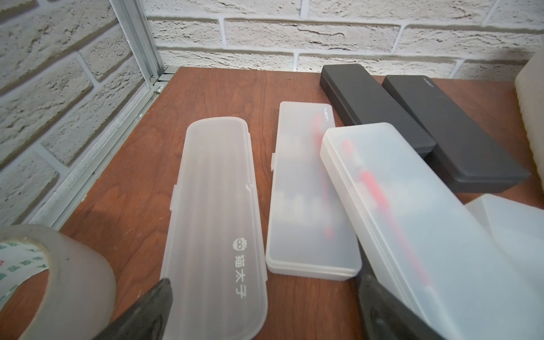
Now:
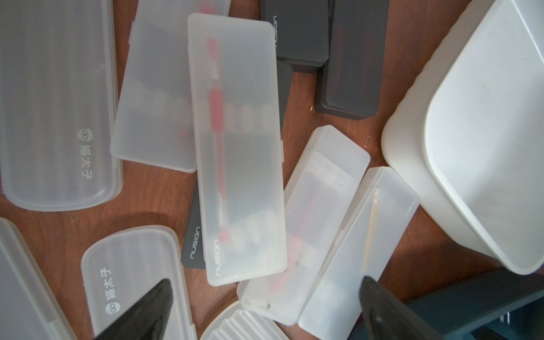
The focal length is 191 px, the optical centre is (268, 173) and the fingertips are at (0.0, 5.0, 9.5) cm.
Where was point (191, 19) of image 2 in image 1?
[328, 133]
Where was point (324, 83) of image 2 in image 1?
[445, 162]
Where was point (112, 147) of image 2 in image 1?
[267, 254]
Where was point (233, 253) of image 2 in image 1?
out of view
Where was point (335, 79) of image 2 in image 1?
[456, 155]
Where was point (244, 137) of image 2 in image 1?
[410, 213]
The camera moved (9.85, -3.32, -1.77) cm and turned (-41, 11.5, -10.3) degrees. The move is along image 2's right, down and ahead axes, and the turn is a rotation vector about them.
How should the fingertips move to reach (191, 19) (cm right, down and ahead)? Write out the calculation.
Same point in image 1: (328, 133)
Lens distortion: small
Corrected for the turn = (328, 133) rotated by (41, -11.5, 10.3) degrees = (333, -49)
Parallax in x = 333 − 191 = 142 px
Pixels from centre = 333 − 268 = 65 px
Depth = (focal length × move right − pixels from centre × move ahead) / parallax = (191 × 9.85 − 65 × (-1.77)) / 142 = (1881.35 − (-115.05)) / 142 = 1996.4 / 142 = 14.1 cm
Right of the camera ≈ -5.6 cm
Down from the camera ≈ -10.7 cm
From the fingertips = (right, down, depth) − fingertips = (-5.6, -10.7, 14.1) − (0.0, 5.0, 9.5) = (-5.6, -15.7, 4.6) cm
Between the fingers? no
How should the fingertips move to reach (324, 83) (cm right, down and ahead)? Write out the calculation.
Same point in image 1: (445, 162)
Lens distortion: small
Corrected for the turn = (445, 162) rotated by (41, -11.5, 10.3) degrees = (430, 45)
Parallax in x = 430 − 324 = 106 px
Pixels from centre = 430 − 268 = 162 px
Depth = (focal length × move right − pixels from centre × move ahead) / parallax = (191 × 9.85 − 162 × (-1.77)) / 106 = (1881.35 − (-286.74)) / 106 = 2168.09 / 106 = 20.5 cm
Right of the camera ≈ 6.1 cm
Down from the camera ≈ -9.1 cm
From the fingertips = (right, down, depth) − fingertips = (6.1, -9.1, 20.5) − (0.0, 5.0, 9.5) = (6.1, -14.1, 11.0) cm
Between the fingers? no
